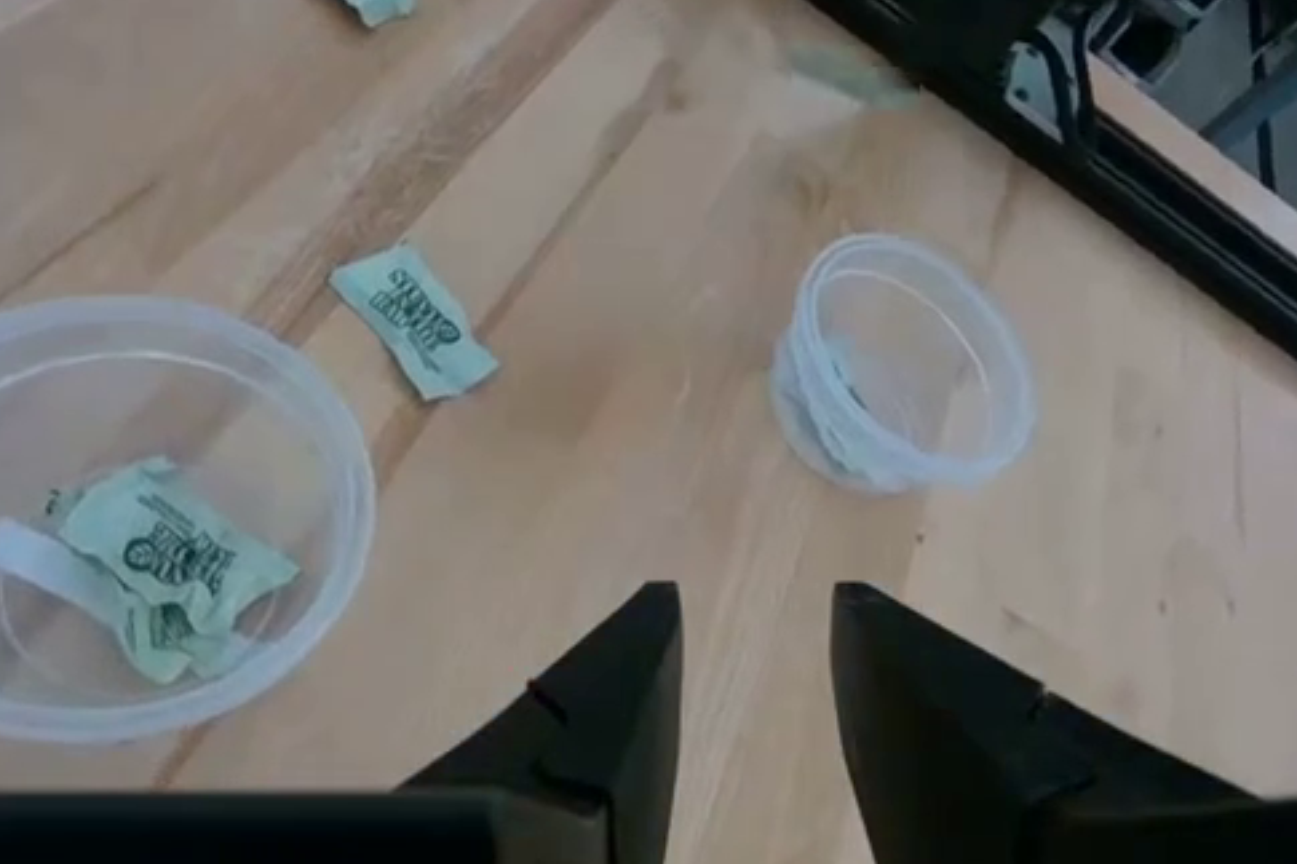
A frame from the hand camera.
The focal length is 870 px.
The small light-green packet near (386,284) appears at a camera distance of 29.9 cm.
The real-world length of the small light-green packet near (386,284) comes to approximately 5.9 cm.
